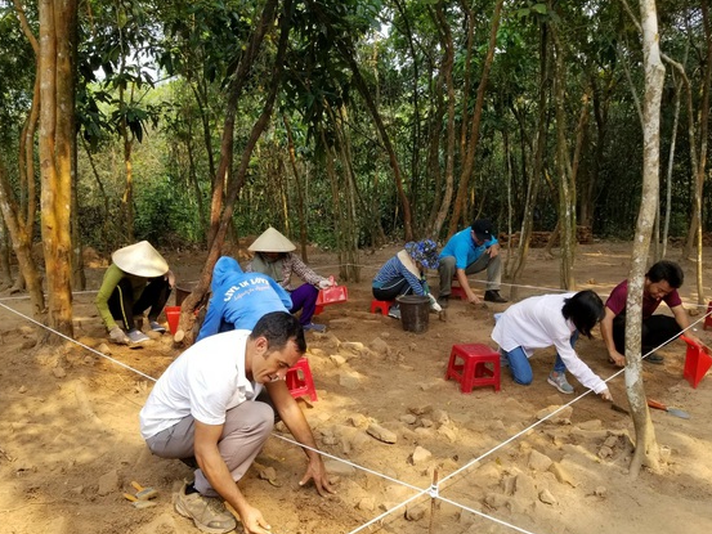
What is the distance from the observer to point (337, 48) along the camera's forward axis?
19.7 feet

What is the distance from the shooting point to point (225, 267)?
150 inches

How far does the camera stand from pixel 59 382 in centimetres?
377

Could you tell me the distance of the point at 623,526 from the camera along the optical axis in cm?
251

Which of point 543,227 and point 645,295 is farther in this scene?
point 543,227

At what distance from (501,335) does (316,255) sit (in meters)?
6.62

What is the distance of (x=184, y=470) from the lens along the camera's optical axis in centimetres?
281

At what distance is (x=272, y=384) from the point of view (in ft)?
8.54

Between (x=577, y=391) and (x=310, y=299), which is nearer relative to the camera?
(x=577, y=391)

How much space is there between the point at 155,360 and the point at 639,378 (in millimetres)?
3351

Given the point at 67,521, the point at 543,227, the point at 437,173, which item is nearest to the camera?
the point at 67,521

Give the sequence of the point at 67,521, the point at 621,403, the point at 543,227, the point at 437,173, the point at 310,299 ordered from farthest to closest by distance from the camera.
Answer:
the point at 543,227 → the point at 437,173 → the point at 310,299 → the point at 621,403 → the point at 67,521

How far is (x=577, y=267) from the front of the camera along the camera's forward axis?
845cm

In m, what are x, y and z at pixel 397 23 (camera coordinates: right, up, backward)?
(0.57, 3.37, -7.78)

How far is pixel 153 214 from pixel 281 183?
2642 millimetres

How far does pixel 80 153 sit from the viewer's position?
12815 millimetres

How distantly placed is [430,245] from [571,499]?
3.06 meters

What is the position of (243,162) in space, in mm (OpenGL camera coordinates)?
(-979, 909, -4859)

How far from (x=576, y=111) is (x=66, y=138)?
9.30 m

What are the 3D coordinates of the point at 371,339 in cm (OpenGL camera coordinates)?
(14, -67, -510)

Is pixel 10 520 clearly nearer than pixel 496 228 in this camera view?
Yes

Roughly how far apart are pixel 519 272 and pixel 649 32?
4294mm

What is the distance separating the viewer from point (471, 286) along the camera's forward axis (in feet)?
24.0
